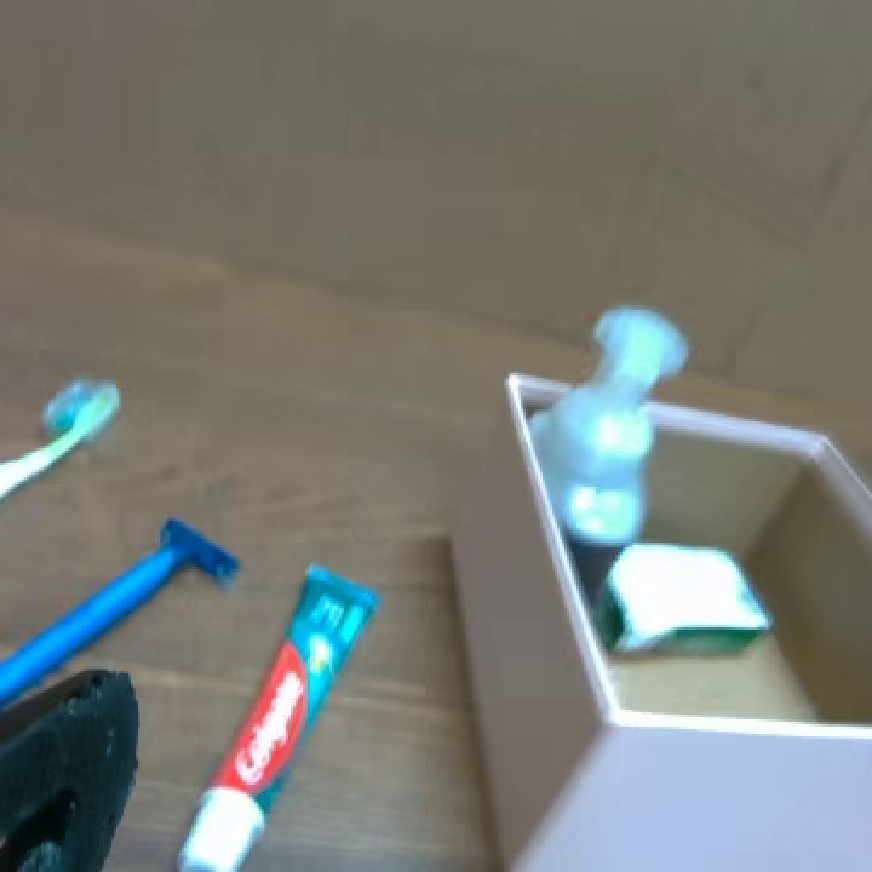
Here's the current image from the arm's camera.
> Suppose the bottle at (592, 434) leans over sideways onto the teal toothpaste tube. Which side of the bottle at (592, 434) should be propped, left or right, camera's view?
left
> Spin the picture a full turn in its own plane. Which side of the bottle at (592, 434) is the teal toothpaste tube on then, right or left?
left
